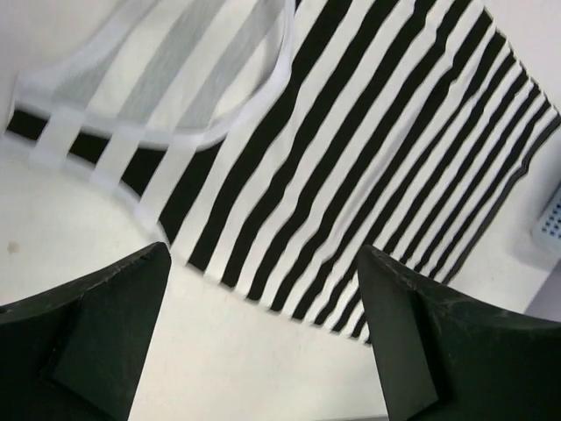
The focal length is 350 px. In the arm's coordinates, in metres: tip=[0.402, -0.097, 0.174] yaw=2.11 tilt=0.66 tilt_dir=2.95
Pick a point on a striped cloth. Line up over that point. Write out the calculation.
Striped cloth: at (400, 126)
Where the gripper would land: (178, 165)
Offset right in the image ≈ 0.233 m
Offset up in the image ≈ 0.014 m
Image right, in the arm's axes = (cos(yaw), sin(yaw)) = (cos(2.11), sin(2.11)) = (-0.513, 0.858)
Image up, in the arm's axes = (-sin(yaw), cos(yaw)) = (-0.858, -0.513)
Move = offset right × image right + offset up × image up = 0.233 × (-0.513, 0.858) + 0.014 × (-0.858, -0.513) = (-0.132, 0.193) m
Target = tip + move = (0.402, -0.097) + (-0.132, 0.193) = (0.270, 0.096) m
Distance to move = √((-0.132)² + 0.193²) = 0.234 m
Lined up already (within 0.02 m)? 0.234 ≥ 0.02, so no
